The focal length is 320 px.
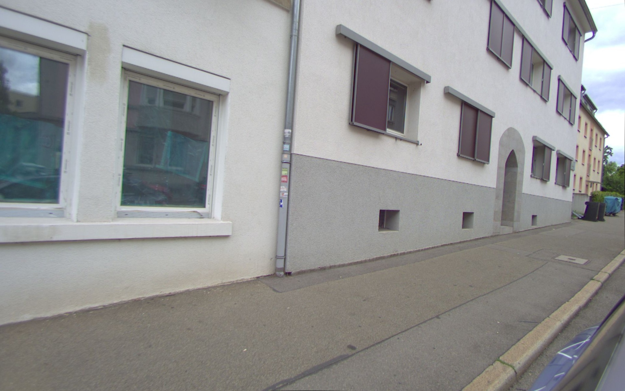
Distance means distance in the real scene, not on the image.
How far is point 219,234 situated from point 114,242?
44.3 inches

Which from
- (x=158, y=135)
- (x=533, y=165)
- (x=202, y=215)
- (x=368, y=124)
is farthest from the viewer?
(x=533, y=165)

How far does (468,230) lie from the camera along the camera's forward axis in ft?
27.0

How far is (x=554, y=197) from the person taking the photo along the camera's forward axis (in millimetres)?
13387

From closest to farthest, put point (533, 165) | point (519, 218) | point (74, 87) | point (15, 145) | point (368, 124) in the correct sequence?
point (15, 145)
point (74, 87)
point (368, 124)
point (519, 218)
point (533, 165)

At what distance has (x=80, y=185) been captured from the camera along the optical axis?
122 inches

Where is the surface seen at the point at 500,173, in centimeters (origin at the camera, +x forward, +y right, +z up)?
(947, 564, 51)

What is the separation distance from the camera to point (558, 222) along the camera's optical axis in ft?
45.5

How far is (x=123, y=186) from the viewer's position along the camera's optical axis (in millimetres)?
3498

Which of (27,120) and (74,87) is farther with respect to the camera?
(74,87)

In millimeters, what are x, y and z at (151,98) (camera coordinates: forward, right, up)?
(3648, -1766, 1011)

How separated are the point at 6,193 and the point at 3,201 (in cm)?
7

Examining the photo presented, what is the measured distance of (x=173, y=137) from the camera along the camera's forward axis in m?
3.84

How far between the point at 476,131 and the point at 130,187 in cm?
786

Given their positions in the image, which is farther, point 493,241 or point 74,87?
point 493,241

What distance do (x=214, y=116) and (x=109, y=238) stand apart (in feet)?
5.89

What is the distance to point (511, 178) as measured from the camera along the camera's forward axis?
10.7 meters

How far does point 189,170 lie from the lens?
397cm

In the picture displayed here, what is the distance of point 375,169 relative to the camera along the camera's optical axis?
570cm

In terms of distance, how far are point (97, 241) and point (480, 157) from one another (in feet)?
27.3

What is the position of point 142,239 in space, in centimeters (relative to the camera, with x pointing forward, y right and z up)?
(347, -178, -50)

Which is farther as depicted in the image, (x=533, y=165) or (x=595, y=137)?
(x=595, y=137)

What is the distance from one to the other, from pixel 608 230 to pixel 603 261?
806cm
